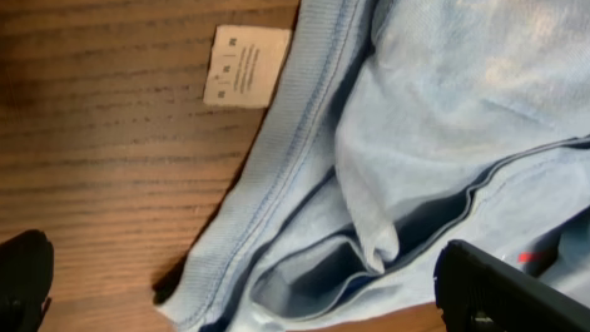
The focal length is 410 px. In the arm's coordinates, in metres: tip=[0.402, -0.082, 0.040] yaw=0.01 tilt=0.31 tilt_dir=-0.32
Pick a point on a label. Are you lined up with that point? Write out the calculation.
Label: at (249, 48)
Where the gripper would land: (200, 136)
Offset right in the image ≈ 0.016 m
Offset up in the image ≈ 0.030 m
Image right, in the arm's axes = (cos(yaw), sin(yaw)) = (cos(0.01), sin(0.01)) = (1.000, 0.010)
Image up, in the arm's axes = (-sin(yaw), cos(yaw)) = (-0.010, 1.000)
Move = offset right × image right + offset up × image up = 0.016 × (1.000, 0.010) + 0.030 × (-0.010, 1.000) = (0.016, 0.030) m
New position = tip + move = (0.402, -0.082) + (0.016, 0.030) = (0.418, -0.052) m
Distance to move = √(0.016² + 0.030²) = 0.034 m
Lined up (within 0.02 m)? 0.034 ≥ 0.02, so no
